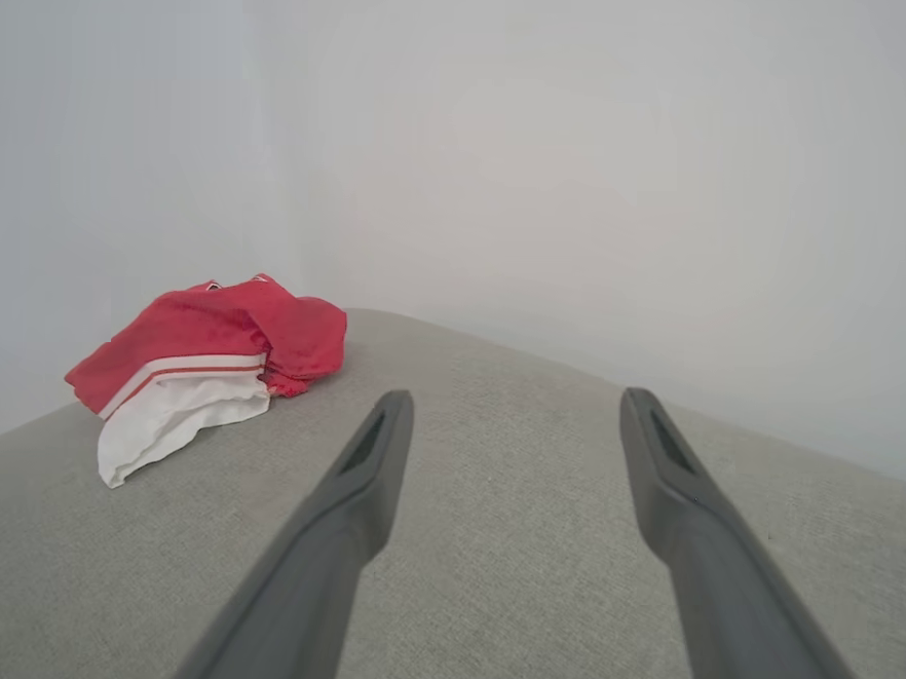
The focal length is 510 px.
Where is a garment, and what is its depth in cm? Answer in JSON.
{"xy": [233, 344], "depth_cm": 41.6}
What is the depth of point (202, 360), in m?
0.411
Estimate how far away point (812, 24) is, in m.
0.404
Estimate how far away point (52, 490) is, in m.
0.344
